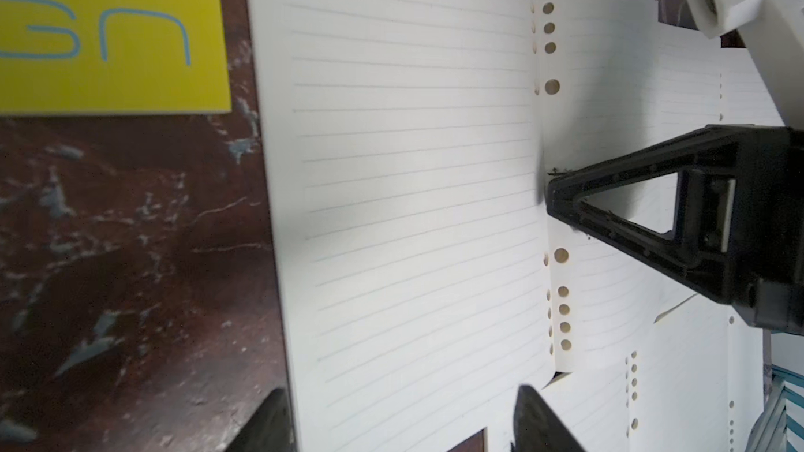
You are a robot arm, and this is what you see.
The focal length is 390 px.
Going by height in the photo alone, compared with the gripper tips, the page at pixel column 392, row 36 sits higher.
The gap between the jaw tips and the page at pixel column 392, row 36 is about 4.7 inches.
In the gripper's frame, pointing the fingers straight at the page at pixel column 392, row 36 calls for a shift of 0.1 inches to the left and 2.6 inches up.
